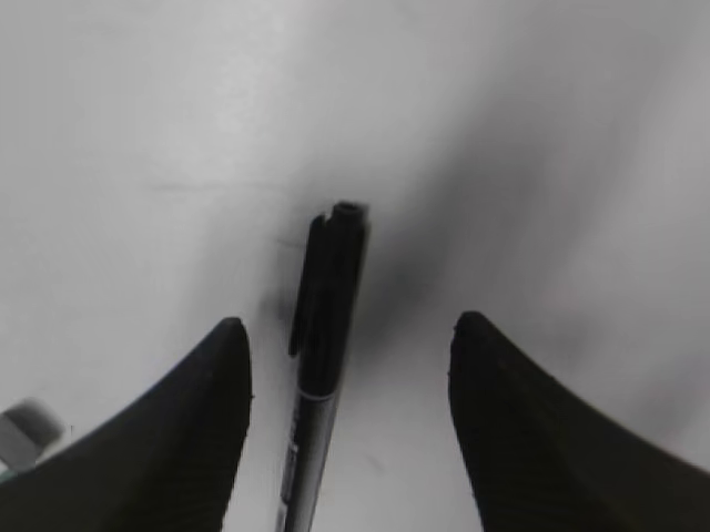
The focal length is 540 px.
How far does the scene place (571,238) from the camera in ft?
0.395

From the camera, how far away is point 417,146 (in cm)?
11.4

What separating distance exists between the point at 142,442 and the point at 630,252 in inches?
4.10

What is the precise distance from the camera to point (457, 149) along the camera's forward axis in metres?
0.114

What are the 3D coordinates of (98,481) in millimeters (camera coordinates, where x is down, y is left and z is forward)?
(27, 30, 63)

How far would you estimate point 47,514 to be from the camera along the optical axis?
0.056 metres

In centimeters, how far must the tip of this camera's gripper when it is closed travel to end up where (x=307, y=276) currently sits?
2.1

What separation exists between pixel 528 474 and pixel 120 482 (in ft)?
0.173

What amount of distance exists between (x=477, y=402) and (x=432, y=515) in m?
0.065

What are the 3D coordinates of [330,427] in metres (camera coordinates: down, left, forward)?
(0.045, 0.007, 0.136)

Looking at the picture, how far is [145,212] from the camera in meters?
0.120

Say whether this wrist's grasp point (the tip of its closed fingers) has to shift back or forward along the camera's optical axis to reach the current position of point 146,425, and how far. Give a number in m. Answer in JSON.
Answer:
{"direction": "back", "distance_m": 0.044}

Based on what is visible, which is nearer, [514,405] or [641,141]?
[514,405]

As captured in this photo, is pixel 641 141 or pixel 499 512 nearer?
pixel 499 512

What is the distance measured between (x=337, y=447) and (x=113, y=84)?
10.0 centimetres

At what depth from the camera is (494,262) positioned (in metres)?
0.123

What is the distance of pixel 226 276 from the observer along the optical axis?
0.125 meters

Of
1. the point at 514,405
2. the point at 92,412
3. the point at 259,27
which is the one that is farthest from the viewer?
the point at 92,412

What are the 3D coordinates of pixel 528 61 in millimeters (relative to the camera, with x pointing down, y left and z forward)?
(-37, -34, 108)

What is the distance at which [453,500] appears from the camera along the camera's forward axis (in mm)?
146

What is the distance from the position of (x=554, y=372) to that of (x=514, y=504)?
0.185 ft

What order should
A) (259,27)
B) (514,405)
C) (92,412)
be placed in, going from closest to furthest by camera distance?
(514,405)
(259,27)
(92,412)

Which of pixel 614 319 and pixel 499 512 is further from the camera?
pixel 614 319

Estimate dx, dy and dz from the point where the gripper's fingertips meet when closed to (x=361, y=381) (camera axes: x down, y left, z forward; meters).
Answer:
(0.008, -0.002, 0.013)

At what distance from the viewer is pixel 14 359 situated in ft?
0.439

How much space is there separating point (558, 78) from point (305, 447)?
10.2 centimetres

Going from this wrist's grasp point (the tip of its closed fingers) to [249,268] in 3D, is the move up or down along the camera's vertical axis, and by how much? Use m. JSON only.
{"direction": "up", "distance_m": 0.020}
